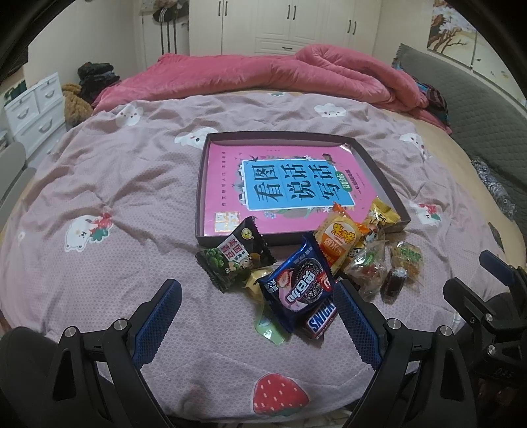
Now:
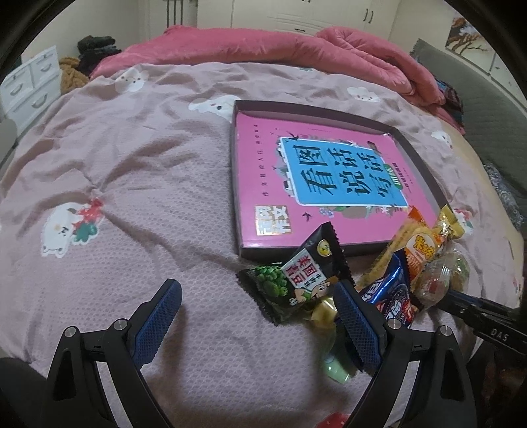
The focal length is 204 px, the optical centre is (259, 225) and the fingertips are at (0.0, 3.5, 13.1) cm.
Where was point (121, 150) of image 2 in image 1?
[123, 177]
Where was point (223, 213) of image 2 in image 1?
[193, 219]
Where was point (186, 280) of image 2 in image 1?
[164, 260]
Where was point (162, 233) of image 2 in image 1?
[150, 231]
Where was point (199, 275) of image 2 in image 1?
[172, 257]
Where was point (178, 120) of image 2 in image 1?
[165, 153]
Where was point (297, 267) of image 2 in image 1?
[228, 247]
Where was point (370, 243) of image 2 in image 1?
[294, 232]
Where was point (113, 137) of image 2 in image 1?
[117, 166]
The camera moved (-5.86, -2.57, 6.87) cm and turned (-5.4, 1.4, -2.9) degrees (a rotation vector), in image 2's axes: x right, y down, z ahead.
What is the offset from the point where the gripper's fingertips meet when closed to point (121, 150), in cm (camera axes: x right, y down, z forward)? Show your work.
Match in image 1: (123, 177)
Lens distortion: too large to triangulate
Depth ~ 19.5 cm
Right of the camera ~ -17.0 cm
Down from the camera ~ -9.2 cm
From the fingertips = (right, down, depth) - fingertips = (-17.0, -9.2, 19.5) - (0.0, 3.5, 13.1) = (-17.0, -12.7, 6.4) cm
Between the fingers? no
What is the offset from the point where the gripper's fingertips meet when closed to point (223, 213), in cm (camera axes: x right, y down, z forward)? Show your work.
Match in image 1: (193, 219)
Lens distortion: too large to triangulate
Depth ~ 17.9 cm
Right of the camera = (x - centre x) * depth / focal length = (223 - 259) * 17.9 / 204 = -3.2 cm
Down from the camera = (y - centre y) * depth / focal length = (213 - 225) * 17.9 / 204 = -1.1 cm
From the fingertips = (right, down, depth) - fingertips = (-3.2, -1.1, 17.9) - (0.0, 3.5, 13.1) = (-3.2, -4.6, 4.8) cm
Between the fingers? no
